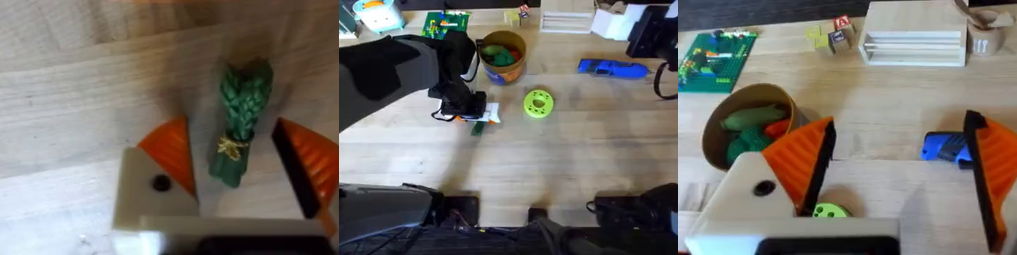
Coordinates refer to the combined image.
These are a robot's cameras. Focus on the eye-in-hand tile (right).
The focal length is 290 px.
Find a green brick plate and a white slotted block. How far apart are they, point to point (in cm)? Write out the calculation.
Green brick plate: pixel (711, 60), depth ≈ 60.5 cm
White slotted block: pixel (912, 34), depth ≈ 50.9 cm
Difference in the image plane ≈ 41.3 cm
Depth difference = 60.5 − 50.9 = 9.6 cm
Distance = √(difference in the image plane² + depth difference²) = √(41.3² + 9.6²) = 42.4 cm
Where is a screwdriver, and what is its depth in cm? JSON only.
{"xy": [950, 148], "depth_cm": 41.2}
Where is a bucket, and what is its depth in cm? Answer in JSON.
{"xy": [748, 124], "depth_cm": 44.2}
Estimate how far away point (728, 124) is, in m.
0.438
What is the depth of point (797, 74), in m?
0.574
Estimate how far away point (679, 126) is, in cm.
56.4
